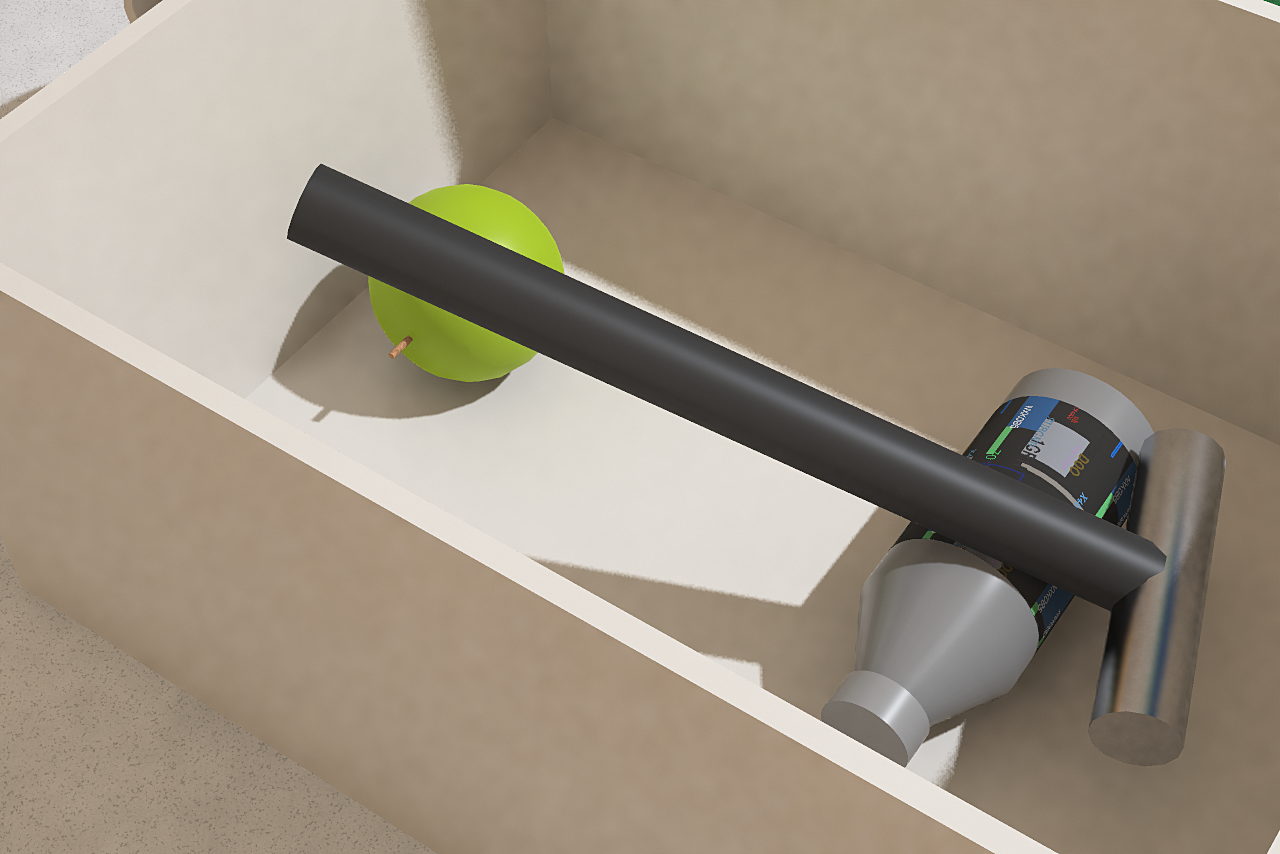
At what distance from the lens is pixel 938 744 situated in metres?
0.63

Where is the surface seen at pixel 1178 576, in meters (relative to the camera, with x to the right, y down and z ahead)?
(0.160, 0.044, 0.595)

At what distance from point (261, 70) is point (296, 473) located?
0.21m

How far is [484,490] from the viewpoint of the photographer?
2.286 feet

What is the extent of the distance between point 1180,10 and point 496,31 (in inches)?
10.51

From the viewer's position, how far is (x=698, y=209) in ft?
2.59

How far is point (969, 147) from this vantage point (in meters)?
0.70

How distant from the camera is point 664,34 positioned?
0.76 meters

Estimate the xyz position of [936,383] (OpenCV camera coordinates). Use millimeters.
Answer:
(108, -16, 727)

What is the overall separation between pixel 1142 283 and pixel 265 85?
0.31m

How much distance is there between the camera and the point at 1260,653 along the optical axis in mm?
648

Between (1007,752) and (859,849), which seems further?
(1007,752)

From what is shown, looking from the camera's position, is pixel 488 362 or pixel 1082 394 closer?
pixel 1082 394

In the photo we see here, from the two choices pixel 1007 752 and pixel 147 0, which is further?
pixel 147 0

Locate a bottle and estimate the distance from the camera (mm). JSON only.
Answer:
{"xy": [972, 603], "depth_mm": 597}

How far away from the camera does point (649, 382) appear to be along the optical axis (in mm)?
589

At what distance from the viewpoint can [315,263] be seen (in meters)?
0.73

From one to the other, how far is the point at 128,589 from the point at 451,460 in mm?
133
